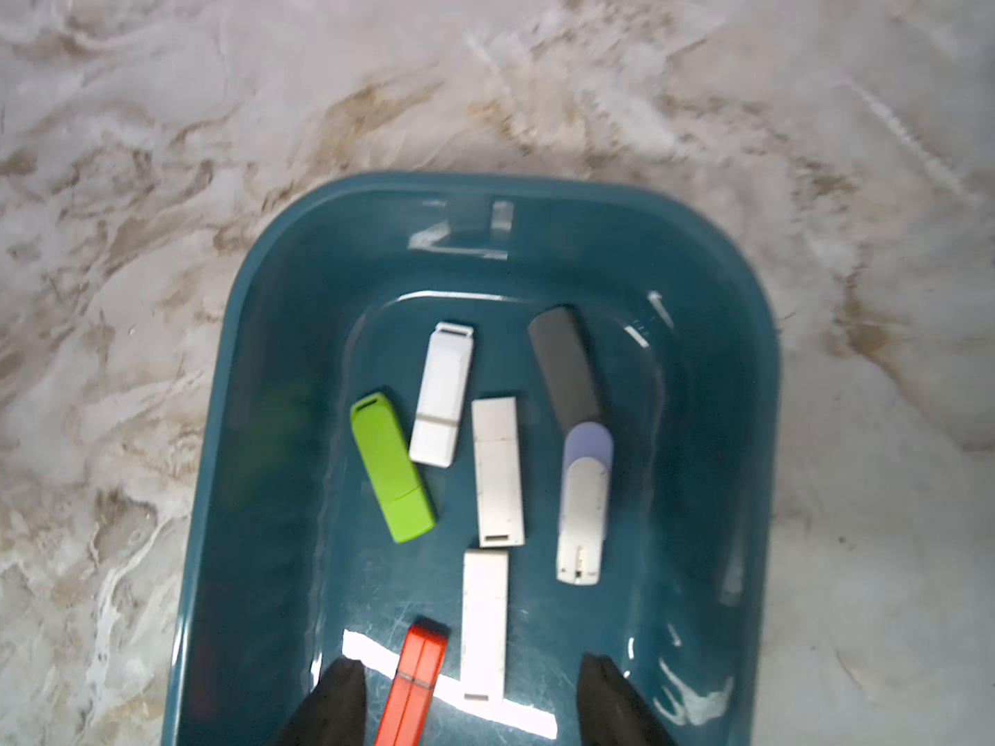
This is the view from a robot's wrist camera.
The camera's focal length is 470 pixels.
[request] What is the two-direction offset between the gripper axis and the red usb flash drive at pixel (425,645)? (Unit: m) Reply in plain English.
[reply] In the end effector's frame, pointing the fingers straight at the red usb flash drive at pixel (425,645) calls for a shift of 0.021 metres left and 0.075 metres down.
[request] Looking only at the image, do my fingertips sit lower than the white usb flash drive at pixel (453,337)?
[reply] Yes.
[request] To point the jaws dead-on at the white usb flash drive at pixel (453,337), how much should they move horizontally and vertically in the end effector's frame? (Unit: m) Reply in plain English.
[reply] You point straight at the white usb flash drive at pixel (453,337) after moving 0.010 metres left and 0.028 metres up.
